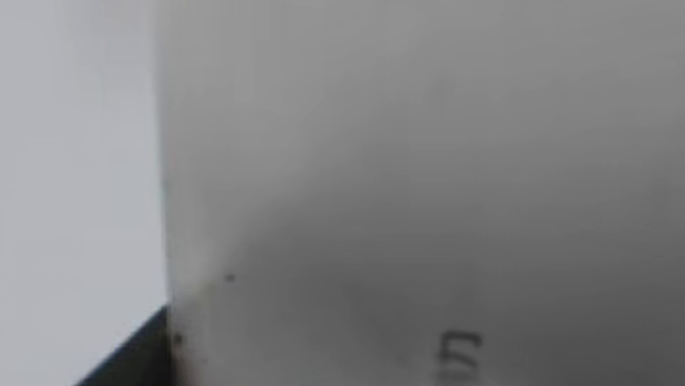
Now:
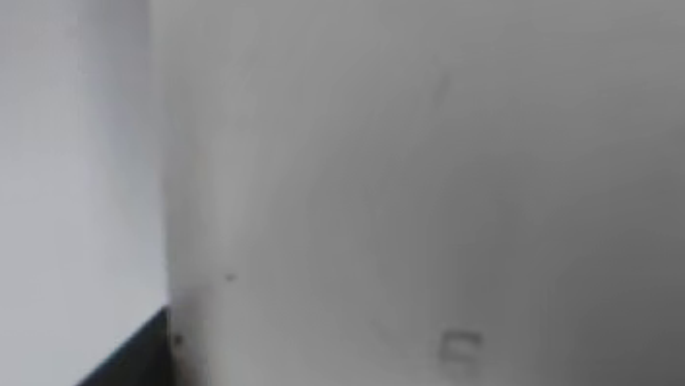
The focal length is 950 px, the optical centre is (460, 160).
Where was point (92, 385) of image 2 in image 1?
on the gripper
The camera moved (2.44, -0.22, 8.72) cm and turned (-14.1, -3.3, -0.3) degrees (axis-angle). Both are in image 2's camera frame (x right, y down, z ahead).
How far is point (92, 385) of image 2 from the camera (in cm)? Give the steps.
In image 1: it moves with the camera, so can't triangulate
Depth by eye ≈ 9.5 cm
